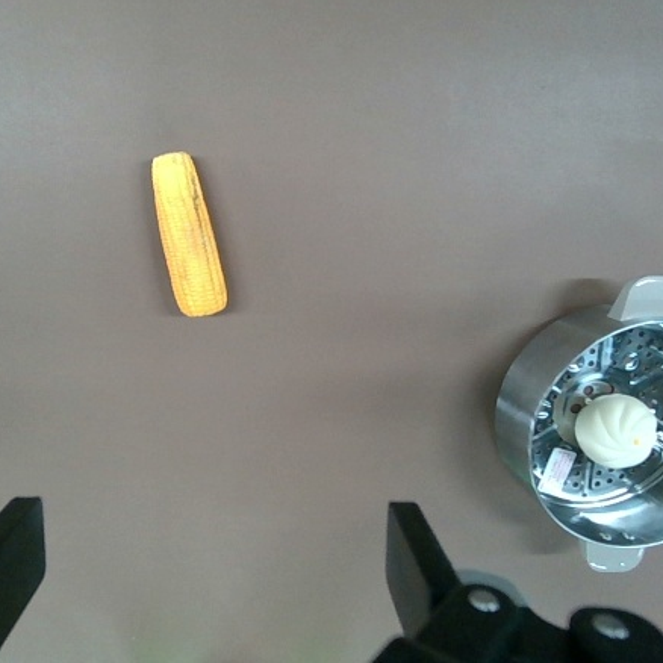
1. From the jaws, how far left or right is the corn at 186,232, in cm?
left: 5.2 cm
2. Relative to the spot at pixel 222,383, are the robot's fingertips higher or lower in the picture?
lower
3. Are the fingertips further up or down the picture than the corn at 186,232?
down
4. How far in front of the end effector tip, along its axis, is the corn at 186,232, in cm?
38.1 cm
